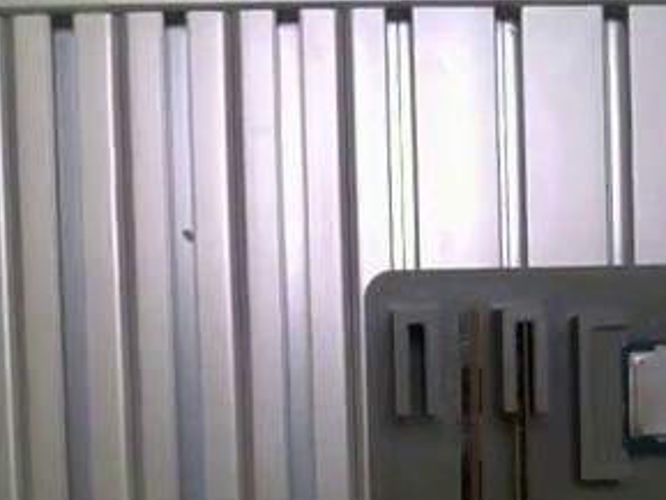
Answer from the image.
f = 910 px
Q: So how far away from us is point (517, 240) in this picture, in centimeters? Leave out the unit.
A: 32.6
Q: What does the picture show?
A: A dark grey holder with raised slots, carrying a few thin parts and a silver and green piece, sits against a pale ribbed metallic surface.
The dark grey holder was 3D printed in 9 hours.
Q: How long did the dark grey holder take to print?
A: It took 9 hours to print.
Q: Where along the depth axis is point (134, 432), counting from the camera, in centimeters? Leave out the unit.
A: 32.4
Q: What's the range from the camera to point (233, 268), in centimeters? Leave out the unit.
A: 33.0
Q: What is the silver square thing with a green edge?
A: It looks like a computer processor chip, partly cut off by the edge of the photo.
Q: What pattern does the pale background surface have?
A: Parallel ridges and grooves
